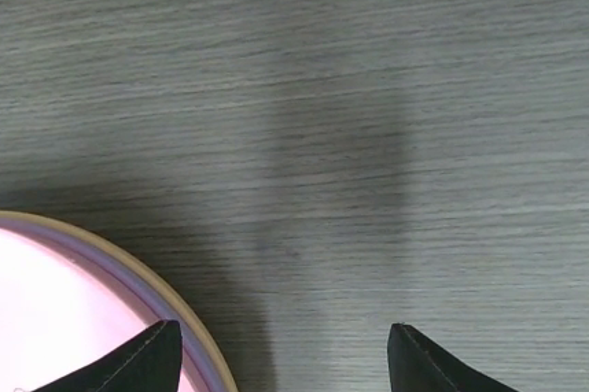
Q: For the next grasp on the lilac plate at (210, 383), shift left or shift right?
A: Left.
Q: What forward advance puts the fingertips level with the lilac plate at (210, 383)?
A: 10 mm.
